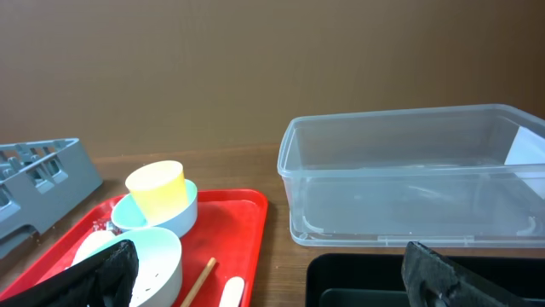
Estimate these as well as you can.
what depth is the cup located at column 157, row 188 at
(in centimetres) around 34.4 centimetres
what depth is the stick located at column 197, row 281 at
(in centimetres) around 30.3 centimetres
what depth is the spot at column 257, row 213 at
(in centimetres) around 40.9 centimetres
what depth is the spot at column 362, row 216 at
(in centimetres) around 32.3 centimetres
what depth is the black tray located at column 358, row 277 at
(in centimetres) around 26.9 centimetres
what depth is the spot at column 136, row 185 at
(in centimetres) around 35.4 centimetres
